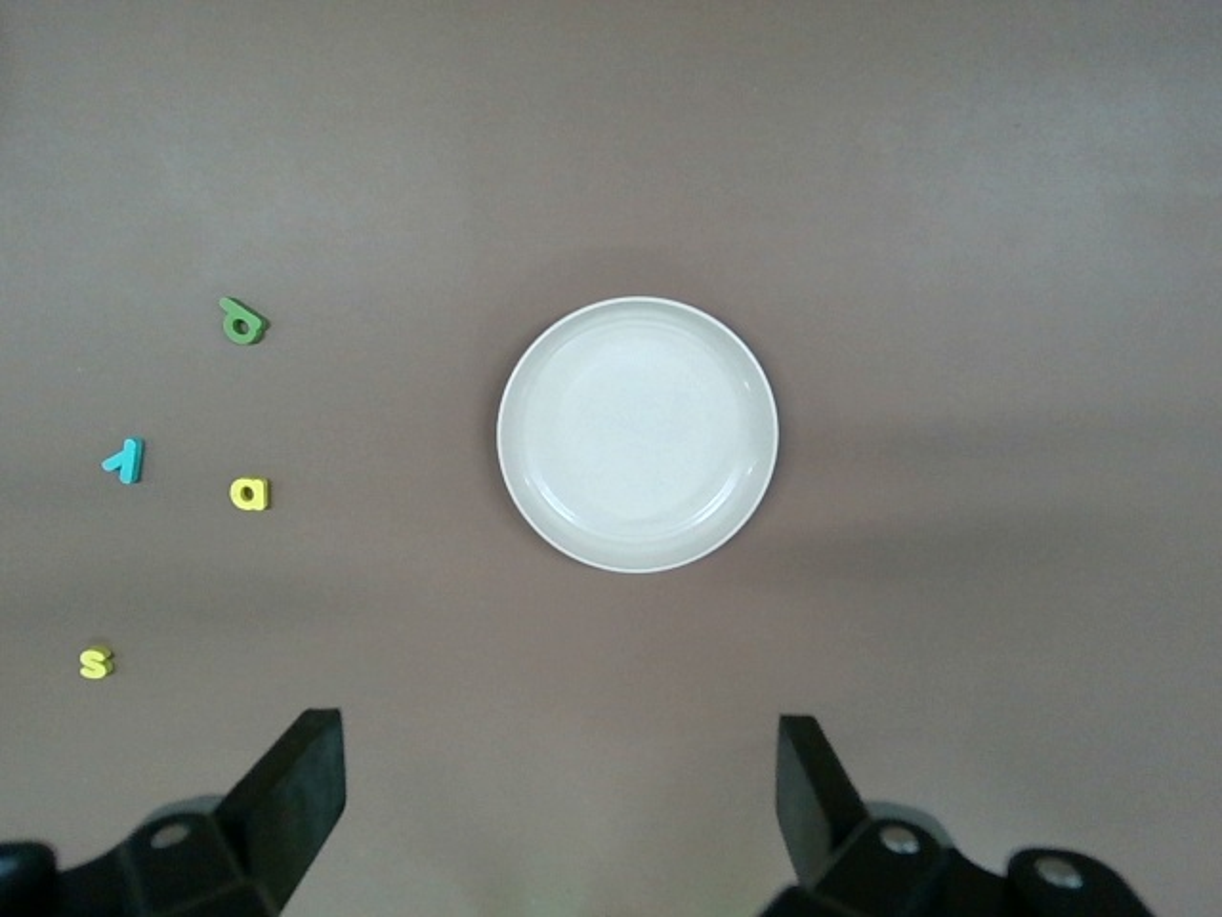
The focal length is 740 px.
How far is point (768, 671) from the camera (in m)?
0.590
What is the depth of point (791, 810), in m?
0.134
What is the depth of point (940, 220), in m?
0.513
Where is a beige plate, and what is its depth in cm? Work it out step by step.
Location: (640, 432)
Edges: (497, 434), (778, 434)
Span in the image = 778 - 497 = 281 px
Actual span: about 19.9 cm
Depth = focal length * actual span / span in the image = 740 * 19.9 / 281 = 52.4 cm
